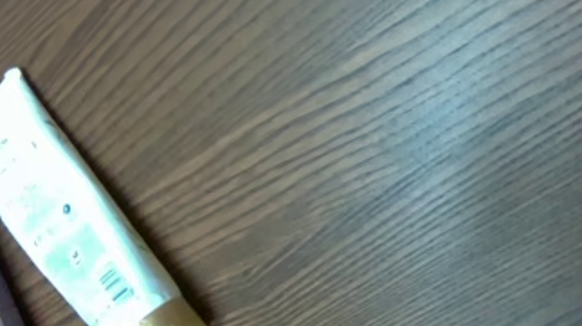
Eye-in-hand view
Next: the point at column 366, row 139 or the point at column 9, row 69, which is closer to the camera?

point at column 366, row 139

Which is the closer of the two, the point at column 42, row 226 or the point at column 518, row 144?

point at column 518, row 144

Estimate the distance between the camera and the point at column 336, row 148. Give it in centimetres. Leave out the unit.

31.7

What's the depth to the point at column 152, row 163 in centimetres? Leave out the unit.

36.4

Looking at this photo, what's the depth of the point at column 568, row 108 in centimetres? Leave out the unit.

26.9

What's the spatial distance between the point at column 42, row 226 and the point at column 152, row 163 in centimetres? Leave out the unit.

7.5

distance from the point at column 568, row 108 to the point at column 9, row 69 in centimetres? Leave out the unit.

34.5

